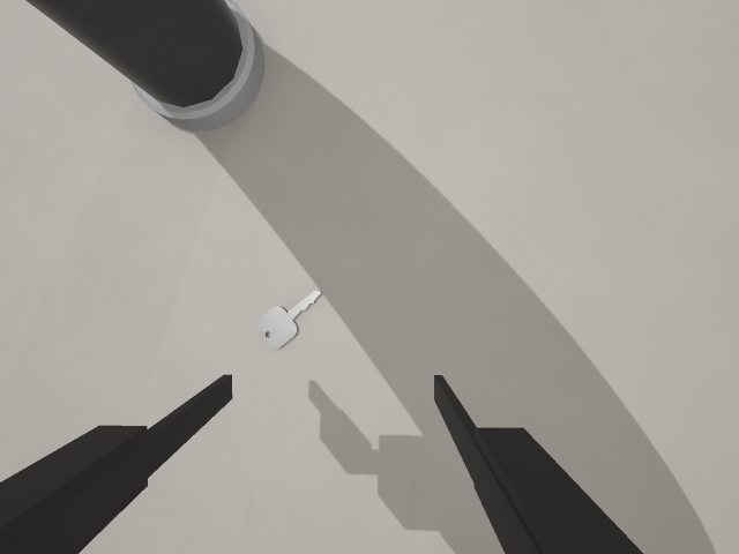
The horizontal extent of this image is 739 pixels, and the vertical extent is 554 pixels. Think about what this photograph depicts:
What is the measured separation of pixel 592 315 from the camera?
0.698ft

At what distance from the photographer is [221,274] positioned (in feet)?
0.780

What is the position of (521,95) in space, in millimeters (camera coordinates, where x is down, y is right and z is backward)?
(-118, 99, -223)

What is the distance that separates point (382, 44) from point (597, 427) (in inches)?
11.16

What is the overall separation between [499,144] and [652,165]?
0.308ft

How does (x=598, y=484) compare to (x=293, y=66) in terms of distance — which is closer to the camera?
(x=598, y=484)

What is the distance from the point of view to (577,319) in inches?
8.41

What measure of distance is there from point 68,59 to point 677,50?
42.0 cm

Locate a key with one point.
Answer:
(283, 322)

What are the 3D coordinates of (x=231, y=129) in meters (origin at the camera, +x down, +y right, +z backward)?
(-0.104, -0.097, -0.241)

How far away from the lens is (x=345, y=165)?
0.232m

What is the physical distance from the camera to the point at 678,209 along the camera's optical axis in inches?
8.29

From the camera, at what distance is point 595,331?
212 mm

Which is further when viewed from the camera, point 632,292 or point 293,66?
point 293,66

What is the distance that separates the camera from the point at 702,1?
214 millimetres

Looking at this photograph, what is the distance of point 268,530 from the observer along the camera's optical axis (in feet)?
0.744

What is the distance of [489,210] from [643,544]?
22.1cm
